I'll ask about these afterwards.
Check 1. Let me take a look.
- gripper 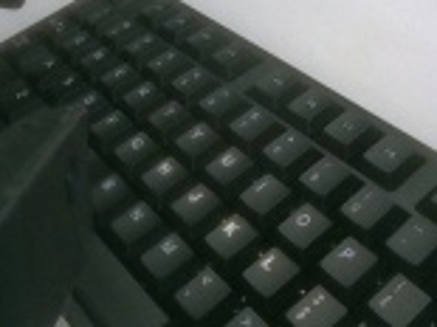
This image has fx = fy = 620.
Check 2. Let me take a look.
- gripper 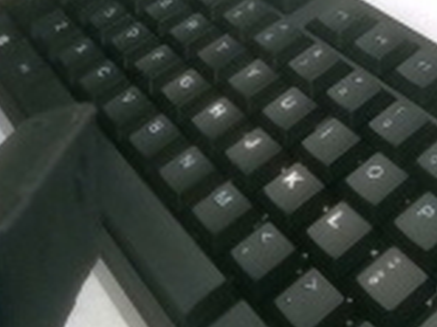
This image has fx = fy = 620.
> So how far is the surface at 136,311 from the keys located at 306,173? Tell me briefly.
It's about 0.061 meters.
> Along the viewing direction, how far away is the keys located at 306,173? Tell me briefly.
Estimated at 0.180 meters.
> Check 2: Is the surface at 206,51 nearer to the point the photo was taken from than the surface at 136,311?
No
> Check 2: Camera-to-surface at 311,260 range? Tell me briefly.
Approximately 0.169 meters.
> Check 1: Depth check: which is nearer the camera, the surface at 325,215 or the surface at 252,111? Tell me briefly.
It looks like the surface at 325,215 is nearer.
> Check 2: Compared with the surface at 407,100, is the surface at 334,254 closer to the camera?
Yes
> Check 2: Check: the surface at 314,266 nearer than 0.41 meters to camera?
Yes
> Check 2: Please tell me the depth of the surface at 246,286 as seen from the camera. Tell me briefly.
I'd say 0.167 meters.
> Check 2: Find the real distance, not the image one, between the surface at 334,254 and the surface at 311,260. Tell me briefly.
That's roughly 0.009 meters.
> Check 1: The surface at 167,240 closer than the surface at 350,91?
Yes
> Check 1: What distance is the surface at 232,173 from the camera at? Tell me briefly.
Approximately 0.217 meters.
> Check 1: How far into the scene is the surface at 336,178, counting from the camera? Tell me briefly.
I'd estimate 0.207 meters.
